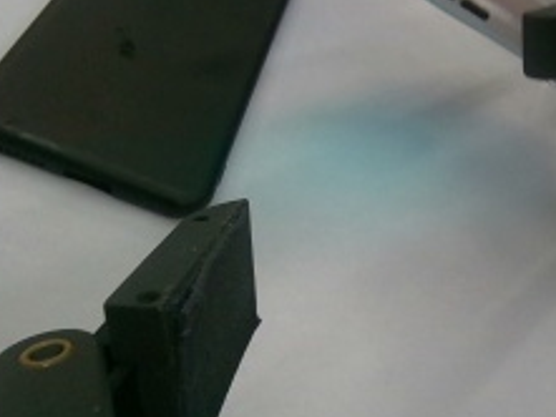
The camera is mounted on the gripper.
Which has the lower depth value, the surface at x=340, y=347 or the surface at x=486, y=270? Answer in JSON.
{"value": "surface at x=340, y=347"}
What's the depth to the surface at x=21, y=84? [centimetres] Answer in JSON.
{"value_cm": 19.4}
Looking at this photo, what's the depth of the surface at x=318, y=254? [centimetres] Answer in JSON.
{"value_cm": 21.1}
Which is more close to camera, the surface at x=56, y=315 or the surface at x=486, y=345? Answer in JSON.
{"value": "surface at x=56, y=315"}
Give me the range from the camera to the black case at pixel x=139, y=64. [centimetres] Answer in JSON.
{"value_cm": 21.4}
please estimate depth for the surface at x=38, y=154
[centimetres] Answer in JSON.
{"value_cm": 18.7}
